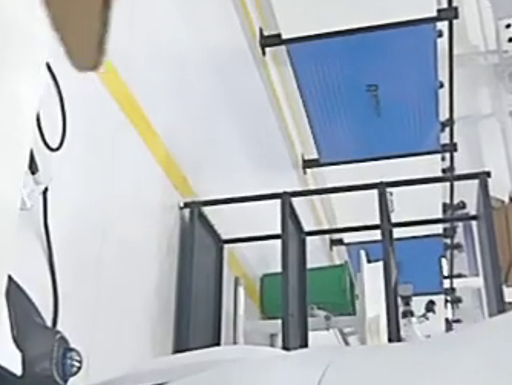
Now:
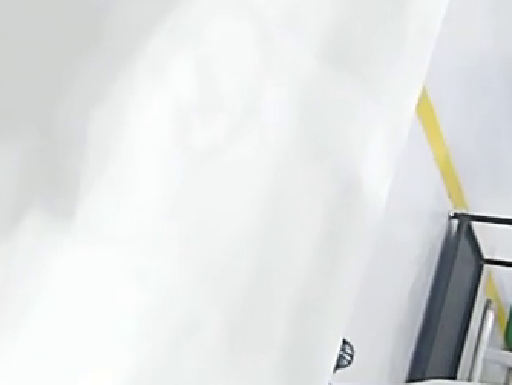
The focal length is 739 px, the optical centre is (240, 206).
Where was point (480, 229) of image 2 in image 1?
[212, 212]
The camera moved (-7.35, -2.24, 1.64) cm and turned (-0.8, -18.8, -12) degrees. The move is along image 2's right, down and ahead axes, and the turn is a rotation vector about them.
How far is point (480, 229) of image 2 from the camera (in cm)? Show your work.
Match in image 1: (212, 212)
Lens distortion: small
With the camera's turn undone = (212, 212) rotated by (0.8, 18.8, 12) degrees = (459, 222)
Parallax in x = 459 − 480 = -21 px
Pixels from centre = 459 − 240 = 219 px
Depth = (focal length × move right − pixels from centre × move ahead) ÷ parallax = (739 × (-7.35) − 219 × 1.64) ÷ (-21) = (-5431.65 − 359.16) ÷ (-21) = -5790.81 ÷ (-21) = 275.8 cm
